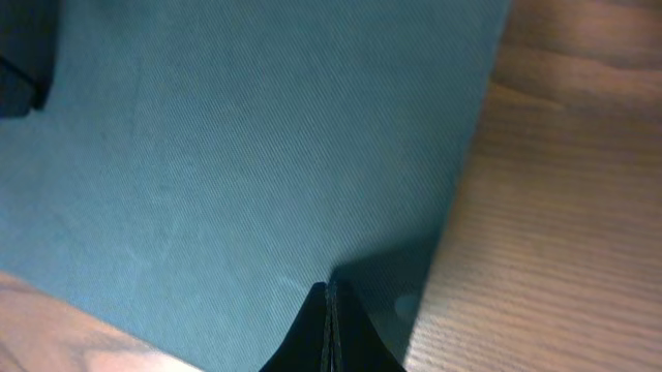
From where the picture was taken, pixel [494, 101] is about 6 in away.
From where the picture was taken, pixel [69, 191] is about 5 in away.
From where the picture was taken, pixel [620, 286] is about 6 in away.
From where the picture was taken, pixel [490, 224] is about 6 in away.
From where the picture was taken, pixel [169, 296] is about 5 in away.
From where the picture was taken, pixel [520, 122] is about 6 in away.
